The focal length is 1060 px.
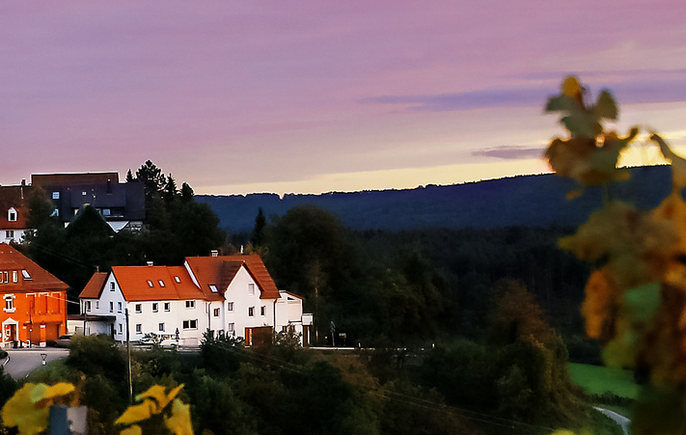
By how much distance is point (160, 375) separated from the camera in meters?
43.7

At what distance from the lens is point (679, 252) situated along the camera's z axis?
131 cm

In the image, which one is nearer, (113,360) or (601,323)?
(601,323)

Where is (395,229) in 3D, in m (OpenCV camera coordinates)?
(3.23, 0.80, 69.17)

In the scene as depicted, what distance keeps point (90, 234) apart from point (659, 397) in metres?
77.0

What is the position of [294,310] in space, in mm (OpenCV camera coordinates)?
(-2989, 5698, 65187)

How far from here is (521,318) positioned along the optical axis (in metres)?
46.1

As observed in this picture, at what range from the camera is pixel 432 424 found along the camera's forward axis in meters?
41.4

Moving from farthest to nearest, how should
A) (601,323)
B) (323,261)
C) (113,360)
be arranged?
(323,261) > (113,360) > (601,323)

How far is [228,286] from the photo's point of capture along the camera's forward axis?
207ft

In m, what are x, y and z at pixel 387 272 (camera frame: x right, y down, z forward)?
(2.58, 3.33, 64.33)

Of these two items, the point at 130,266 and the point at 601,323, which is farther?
the point at 130,266

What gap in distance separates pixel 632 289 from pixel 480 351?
45.9 m

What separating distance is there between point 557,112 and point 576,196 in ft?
0.37

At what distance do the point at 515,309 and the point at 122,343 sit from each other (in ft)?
66.5

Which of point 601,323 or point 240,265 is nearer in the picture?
point 601,323

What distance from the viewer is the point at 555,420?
131ft

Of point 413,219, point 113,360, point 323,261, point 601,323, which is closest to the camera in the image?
point 601,323

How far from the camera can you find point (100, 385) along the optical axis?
126 feet

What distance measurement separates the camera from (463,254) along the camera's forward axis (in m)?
61.5

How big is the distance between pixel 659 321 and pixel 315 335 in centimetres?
6386

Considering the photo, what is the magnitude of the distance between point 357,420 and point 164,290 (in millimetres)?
26064

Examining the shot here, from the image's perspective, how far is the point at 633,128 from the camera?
4.52 ft
